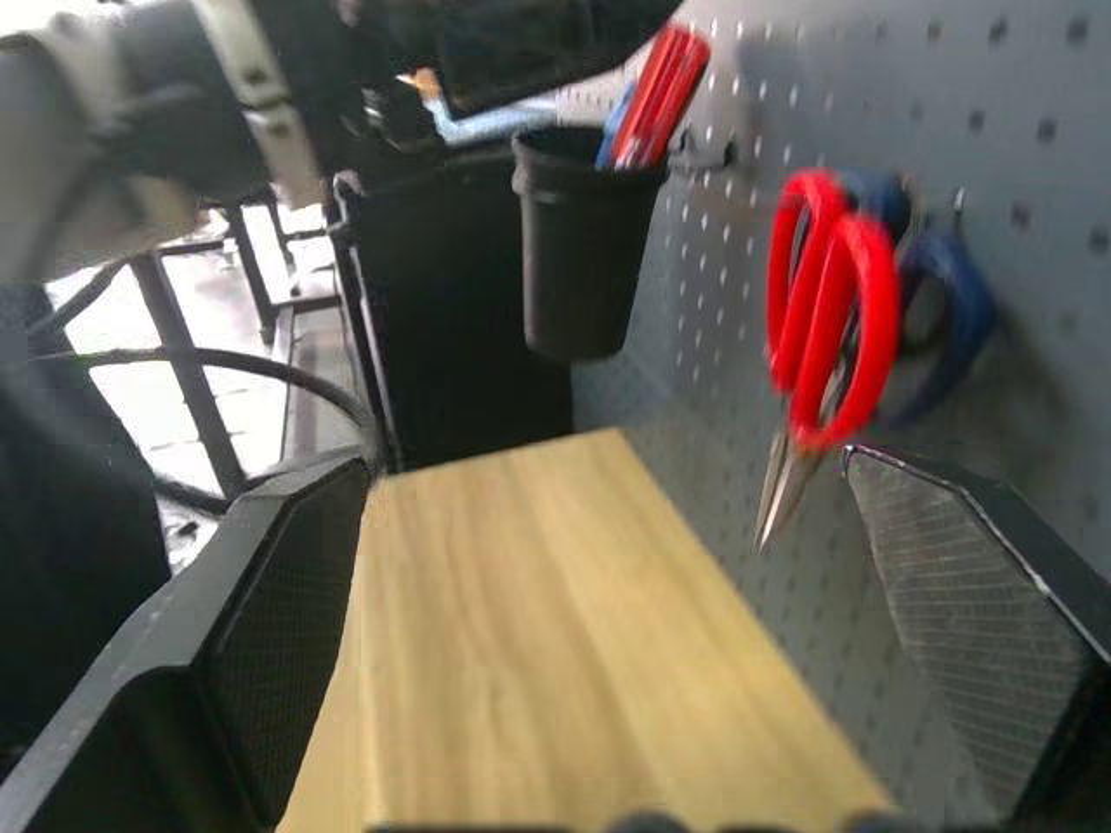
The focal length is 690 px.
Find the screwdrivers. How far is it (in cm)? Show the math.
Position in the image: (658, 91)
Edges: (635, 90), (685, 112)
Size in pixels = sqrt((685 - 635)**2 + (112 - 90)**2) = 55 px
True size ~ 2.5 cm
Distance = focal length * true size / size in pixels = 690 * 2.5 / 55 = 31.4 cm
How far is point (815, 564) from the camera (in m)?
0.34
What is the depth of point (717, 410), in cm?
43.0
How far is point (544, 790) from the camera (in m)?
0.33
